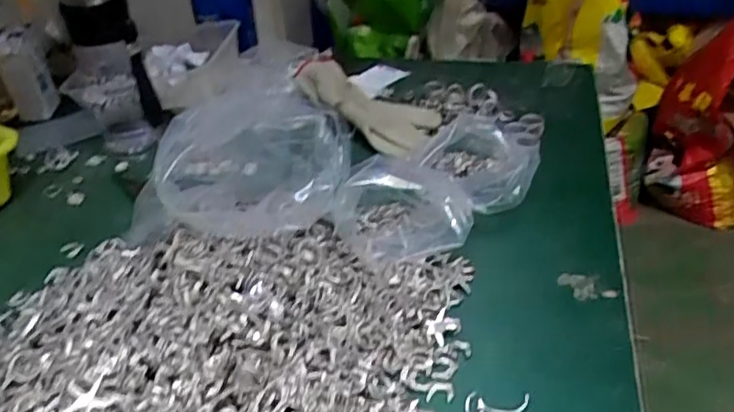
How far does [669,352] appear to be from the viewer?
54.68 inches

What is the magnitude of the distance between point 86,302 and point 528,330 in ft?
1.09

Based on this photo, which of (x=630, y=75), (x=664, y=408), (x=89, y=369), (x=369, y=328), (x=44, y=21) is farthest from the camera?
(x=630, y=75)

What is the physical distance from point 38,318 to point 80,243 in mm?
156

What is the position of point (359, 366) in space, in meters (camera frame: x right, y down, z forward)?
(-0.005, 0.114, 0.439)

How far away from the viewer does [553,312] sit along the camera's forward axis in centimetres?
49.5

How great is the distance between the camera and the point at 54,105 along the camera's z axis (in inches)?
32.34

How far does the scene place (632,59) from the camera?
5.527 feet

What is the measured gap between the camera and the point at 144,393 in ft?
1.32

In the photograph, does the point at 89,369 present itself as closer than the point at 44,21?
Yes

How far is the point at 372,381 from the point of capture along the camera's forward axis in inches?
17.12

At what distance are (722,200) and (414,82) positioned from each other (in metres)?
1.28

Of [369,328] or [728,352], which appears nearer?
[369,328]

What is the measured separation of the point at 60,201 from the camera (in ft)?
2.16

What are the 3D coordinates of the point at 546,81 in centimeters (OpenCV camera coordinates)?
(24.5, -17.0, 84.4)

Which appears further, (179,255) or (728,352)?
(728,352)

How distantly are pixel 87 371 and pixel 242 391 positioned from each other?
0.335 ft

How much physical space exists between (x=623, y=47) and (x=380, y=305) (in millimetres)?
1434

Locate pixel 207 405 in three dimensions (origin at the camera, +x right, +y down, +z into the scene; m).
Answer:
(-0.101, 0.127, 0.394)

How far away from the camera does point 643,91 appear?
1724mm

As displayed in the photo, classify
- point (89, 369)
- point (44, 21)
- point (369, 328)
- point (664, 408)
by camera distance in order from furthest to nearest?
point (664, 408), point (44, 21), point (369, 328), point (89, 369)

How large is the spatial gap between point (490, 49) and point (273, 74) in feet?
4.08

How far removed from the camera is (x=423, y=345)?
45.9 cm
